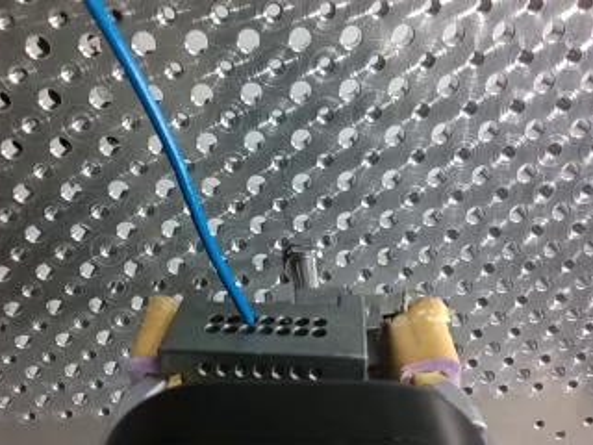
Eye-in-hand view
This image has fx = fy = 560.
**Question:** How far is pixel x=126, y=117 located from the post at x=302, y=266 (centimetres)?
**Answer:** 9.9 cm

**Question:** From this vantage point, how far off is pixel x=555, y=412 (centimetres)?
**Answer:** It's roughly 32.1 cm from the lens.

**Question:** Is pixel x=269, y=206 more distant from the camera than 10 cm? True or false?
**Answer:** true

**Question:** Give me the depth of the post at x=302, y=266. (in centimetres)
**Answer:** It's roughly 25.5 cm from the lens.

